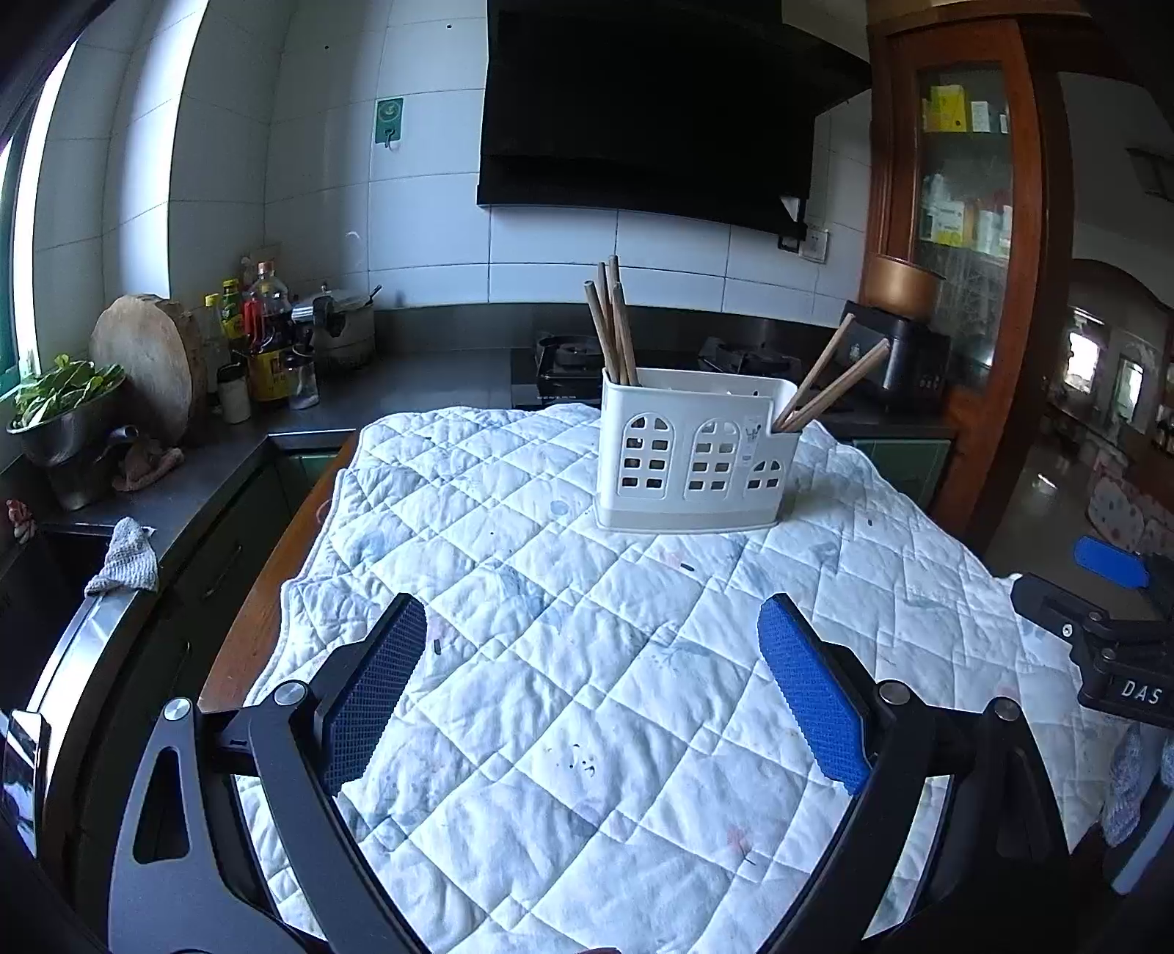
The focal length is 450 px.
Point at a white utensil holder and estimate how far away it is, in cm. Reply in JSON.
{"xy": [690, 455], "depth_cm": 39.3}
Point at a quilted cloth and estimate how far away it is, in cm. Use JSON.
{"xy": [593, 766], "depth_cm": 21.9}
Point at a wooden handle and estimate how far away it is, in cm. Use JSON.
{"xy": [833, 392], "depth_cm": 37.0}
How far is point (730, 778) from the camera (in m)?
0.211
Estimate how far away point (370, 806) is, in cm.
17.6
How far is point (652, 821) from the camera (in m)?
0.189
